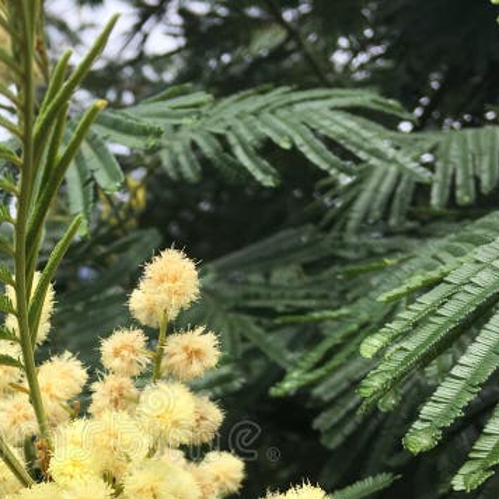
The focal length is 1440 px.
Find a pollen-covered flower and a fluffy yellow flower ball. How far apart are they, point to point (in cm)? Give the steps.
Pollen-covered flower: pixel (159, 491), depth ≈ 21.0 cm
Fluffy yellow flower ball: pixel (164, 288), depth ≈ 22.6 cm
Offset in the image plane ≈ 3.1 cm
Depth offset = 22.6 - 21.0 = 1.6 cm
Total distance = √(offset in the image plane² + depth offset²) = √(3.1² + 1.6²) = 3.5 cm
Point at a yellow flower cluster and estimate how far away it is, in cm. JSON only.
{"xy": [98, 481], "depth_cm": 21.3}
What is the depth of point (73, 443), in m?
0.219
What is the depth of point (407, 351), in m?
0.229
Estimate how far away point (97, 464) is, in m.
0.216
